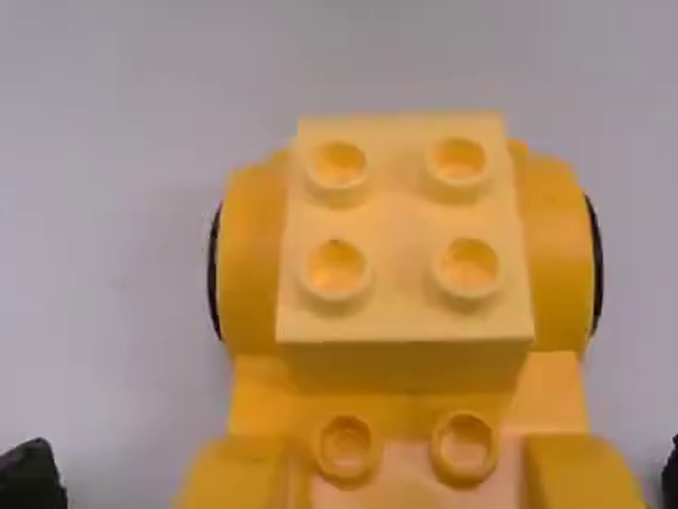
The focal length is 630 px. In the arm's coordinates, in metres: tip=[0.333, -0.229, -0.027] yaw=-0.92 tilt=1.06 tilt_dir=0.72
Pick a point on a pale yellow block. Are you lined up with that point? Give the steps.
Pale yellow block: pixel (405, 231)
Where the gripper would land if lowered vertically: (365, 471)
Error right in the image ≈ 0.009 m
Error up in the image ≈ 0.026 m
Image right, in the arm's axes = (cos(yaw), sin(yaw)) = (cos(-0.92), sin(-0.92)) = (0.606, -0.796)
Image up, in the arm's axes = (-sin(yaw), cos(yaw)) = (0.796, 0.606)
Move = error right × image right + error up × image up = 0.009 × (0.606, -0.796) + 0.026 × (0.796, 0.606) = (0.026, 0.009) m
Goal = tip + move = (0.333, -0.229) + (0.026, 0.009) = (0.359, -0.220) m
Distance to move = √(0.026² + 0.009²) = 0.028 m
Lined up (within 0.02 m)? 0.028 ≥ 0.02, so no
